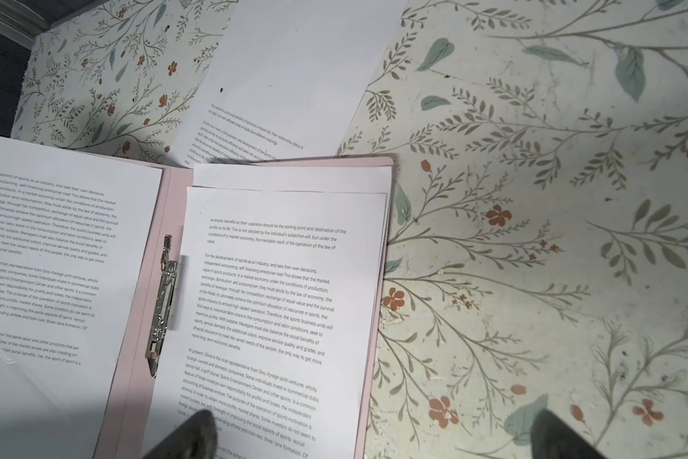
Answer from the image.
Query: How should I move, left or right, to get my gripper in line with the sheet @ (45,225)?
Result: left
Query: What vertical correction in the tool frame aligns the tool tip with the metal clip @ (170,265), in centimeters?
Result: 6.8 centimeters down
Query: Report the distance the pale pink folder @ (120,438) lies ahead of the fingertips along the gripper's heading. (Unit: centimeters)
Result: around 13.5 centimeters
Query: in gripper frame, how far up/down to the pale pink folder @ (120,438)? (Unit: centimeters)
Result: 20.2 centimeters down
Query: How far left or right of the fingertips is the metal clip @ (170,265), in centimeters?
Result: 19.9 centimeters to the left
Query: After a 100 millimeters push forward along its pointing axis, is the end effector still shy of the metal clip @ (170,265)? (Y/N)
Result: Y
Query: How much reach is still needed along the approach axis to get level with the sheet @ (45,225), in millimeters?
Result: around 244 millimeters
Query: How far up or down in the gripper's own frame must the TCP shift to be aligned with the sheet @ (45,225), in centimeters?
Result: 3.9 centimeters down
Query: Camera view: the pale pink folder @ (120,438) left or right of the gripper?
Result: left
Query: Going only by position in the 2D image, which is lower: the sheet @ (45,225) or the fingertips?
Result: the fingertips
